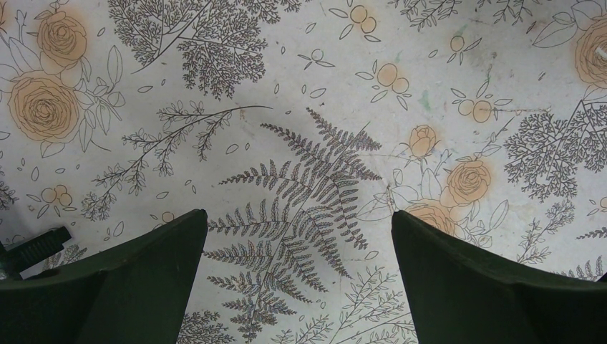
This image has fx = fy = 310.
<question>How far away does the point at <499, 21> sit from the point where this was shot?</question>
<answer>around 17.2 centimeters</answer>
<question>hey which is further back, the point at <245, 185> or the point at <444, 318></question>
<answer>the point at <245, 185></answer>
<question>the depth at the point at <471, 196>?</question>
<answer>around 19.0 centimeters</answer>
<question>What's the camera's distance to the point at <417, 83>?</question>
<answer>around 17.7 centimeters</answer>
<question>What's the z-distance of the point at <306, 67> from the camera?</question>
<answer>around 17.4 centimeters</answer>
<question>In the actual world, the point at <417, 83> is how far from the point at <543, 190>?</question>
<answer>around 10.6 centimeters</answer>
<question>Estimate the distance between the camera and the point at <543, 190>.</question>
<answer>around 19.1 centimeters</answer>
